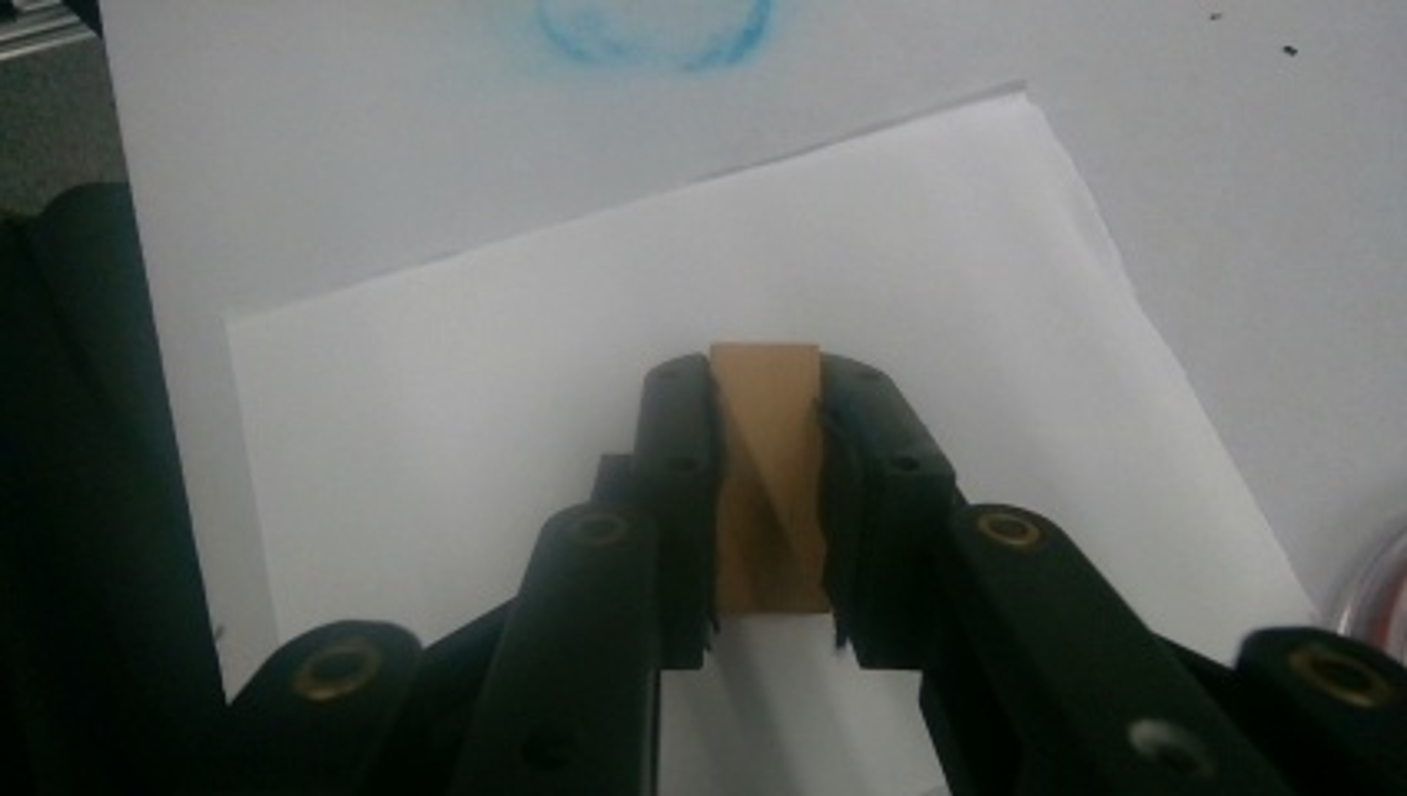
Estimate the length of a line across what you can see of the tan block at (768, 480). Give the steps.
Physical size ≈ 3.5 cm
Edges: (765, 345), (771, 610)
Apparent size = sqrt((771 - 765)^2 + (610 - 345)^2) = 265 px
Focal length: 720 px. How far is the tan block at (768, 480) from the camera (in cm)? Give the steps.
Depth = focal length * physical size / apparent size = 720 * 3.5 / 265 = 9.5 cm
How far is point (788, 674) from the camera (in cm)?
10.5
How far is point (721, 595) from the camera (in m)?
0.09
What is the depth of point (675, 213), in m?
0.13
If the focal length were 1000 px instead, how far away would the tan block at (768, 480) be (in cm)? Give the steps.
Depth = focal length * physical size / apparent size = 1000 * 3.5 / 265 = 13.2 cm
